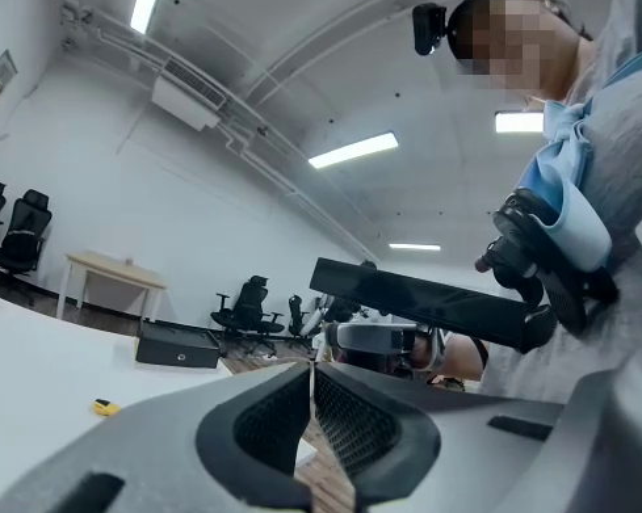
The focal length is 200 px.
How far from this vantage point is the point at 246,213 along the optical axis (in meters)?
3.13

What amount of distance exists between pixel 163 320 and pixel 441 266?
5.81 meters

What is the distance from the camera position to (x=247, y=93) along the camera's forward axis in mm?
1977

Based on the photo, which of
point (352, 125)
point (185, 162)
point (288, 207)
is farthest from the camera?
point (288, 207)

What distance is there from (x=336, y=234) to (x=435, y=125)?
3186mm

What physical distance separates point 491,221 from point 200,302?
5.88 meters

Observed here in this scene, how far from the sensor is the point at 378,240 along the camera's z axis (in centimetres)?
586.9

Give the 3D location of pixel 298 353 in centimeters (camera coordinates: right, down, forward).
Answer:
(-38.4, 172.4, 326.2)

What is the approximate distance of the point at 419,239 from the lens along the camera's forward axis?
5.18m

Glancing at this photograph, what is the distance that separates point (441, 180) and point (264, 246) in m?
3.36

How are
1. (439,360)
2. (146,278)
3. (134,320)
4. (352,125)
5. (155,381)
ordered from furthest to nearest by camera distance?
1. (352,125)
2. (134,320)
3. (146,278)
4. (155,381)
5. (439,360)

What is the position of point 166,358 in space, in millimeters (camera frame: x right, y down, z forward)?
(-413, 273, 405)

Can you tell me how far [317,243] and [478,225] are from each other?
388.4 cm

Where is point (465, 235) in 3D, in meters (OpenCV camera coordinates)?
(3.644, -0.557, 4.434)

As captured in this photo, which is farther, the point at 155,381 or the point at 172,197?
the point at 172,197

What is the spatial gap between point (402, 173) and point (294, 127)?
79.46 inches

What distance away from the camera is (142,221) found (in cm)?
198.5

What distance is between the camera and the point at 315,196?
4.12 meters

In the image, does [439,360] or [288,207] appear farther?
[288,207]

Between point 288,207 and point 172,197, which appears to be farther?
point 288,207

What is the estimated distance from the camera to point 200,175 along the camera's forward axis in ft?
8.24

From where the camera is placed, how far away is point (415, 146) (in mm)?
2655

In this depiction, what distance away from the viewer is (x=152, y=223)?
2094 mm
